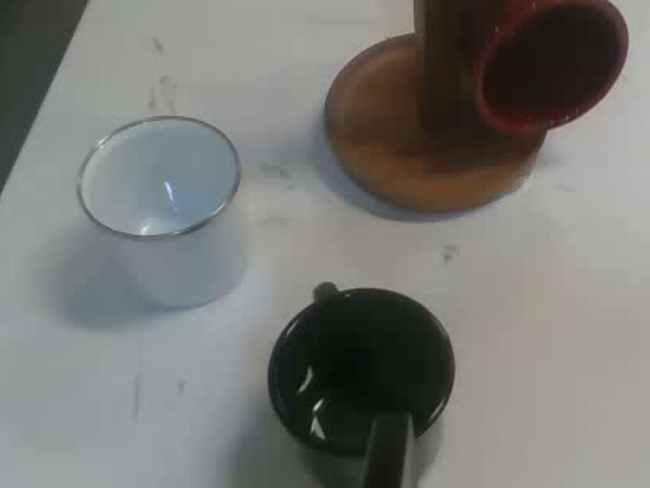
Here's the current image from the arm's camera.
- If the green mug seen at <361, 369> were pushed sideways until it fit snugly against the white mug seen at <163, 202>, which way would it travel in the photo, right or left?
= left
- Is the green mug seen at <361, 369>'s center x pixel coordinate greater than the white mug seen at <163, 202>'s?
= yes
